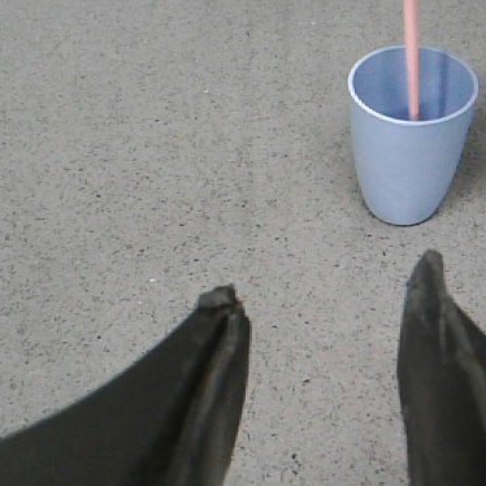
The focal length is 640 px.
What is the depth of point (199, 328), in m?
0.100
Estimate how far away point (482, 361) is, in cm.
9.1
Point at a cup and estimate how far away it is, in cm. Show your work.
Position in the image: (407, 159)
Edges: (351, 135), (467, 135)
Apparent span = 467 - 351 = 116 px
Real span: about 7.0 cm
Depth = focal length * real span / apparent span = 640 * 7.0 / 116 = 38.6 cm
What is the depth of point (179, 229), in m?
0.443
